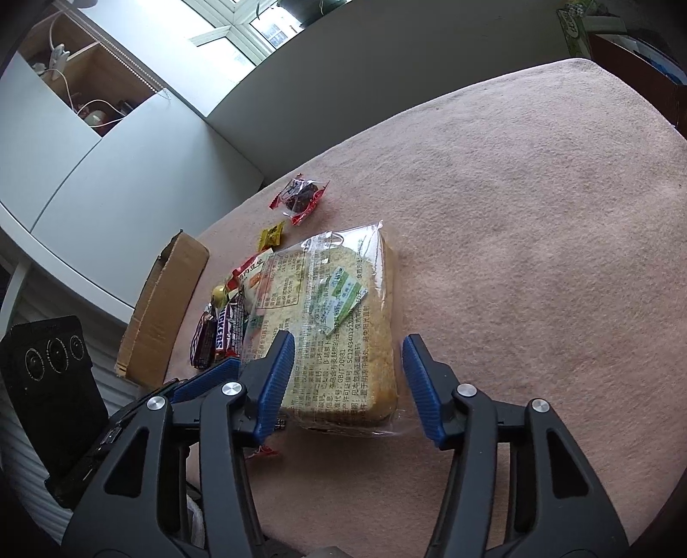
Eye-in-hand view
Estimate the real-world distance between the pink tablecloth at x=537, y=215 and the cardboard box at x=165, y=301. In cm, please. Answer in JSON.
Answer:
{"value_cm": 43.4}
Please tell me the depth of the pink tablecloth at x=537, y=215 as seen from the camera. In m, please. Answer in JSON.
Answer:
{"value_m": 0.119}
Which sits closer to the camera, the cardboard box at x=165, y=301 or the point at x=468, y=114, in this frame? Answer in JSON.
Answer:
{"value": "point at x=468, y=114"}
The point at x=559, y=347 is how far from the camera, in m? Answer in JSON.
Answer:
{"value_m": 0.082}
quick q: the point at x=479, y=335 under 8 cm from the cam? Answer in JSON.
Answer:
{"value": false}
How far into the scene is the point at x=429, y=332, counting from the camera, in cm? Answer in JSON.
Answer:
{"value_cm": 12.9}
